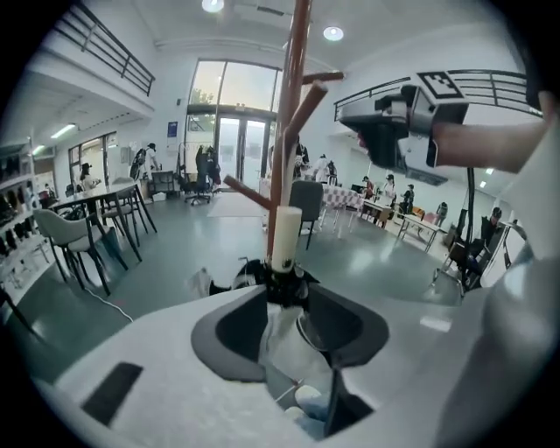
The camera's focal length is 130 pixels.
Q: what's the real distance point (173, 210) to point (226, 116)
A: 9.8ft
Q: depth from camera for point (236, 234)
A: 5.7ft
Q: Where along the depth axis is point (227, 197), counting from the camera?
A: 11.3ft
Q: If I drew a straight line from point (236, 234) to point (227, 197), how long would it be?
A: 6.9ft
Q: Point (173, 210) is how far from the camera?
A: 7.4ft
